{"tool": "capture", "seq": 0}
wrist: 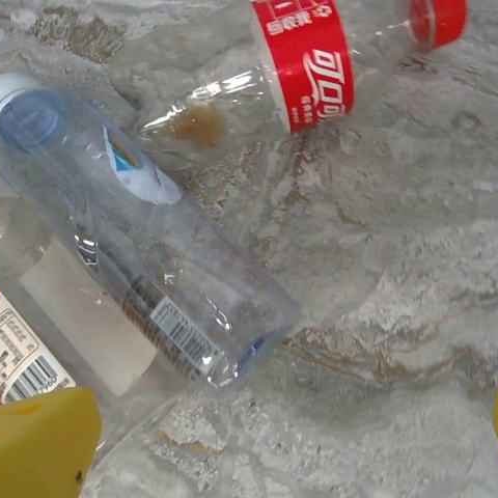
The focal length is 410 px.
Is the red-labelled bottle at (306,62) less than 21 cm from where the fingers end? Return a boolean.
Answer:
true
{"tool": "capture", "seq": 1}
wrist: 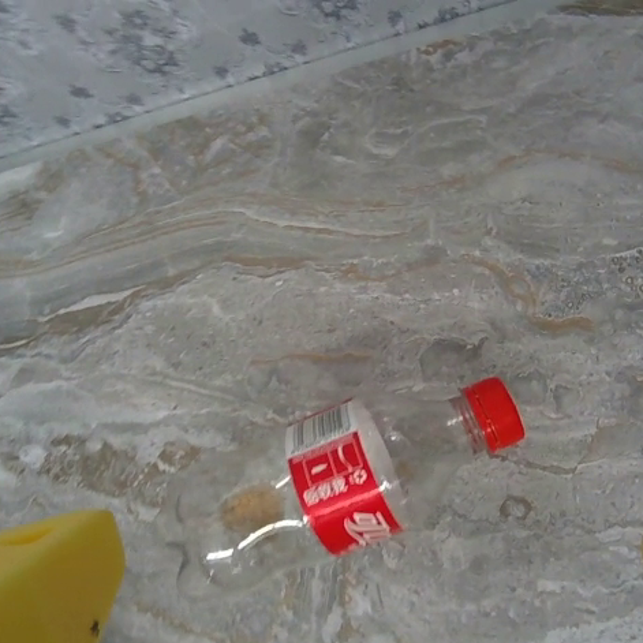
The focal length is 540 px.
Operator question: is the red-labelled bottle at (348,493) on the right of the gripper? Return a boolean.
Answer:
false
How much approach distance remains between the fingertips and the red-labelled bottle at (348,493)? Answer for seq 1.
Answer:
8.9 cm
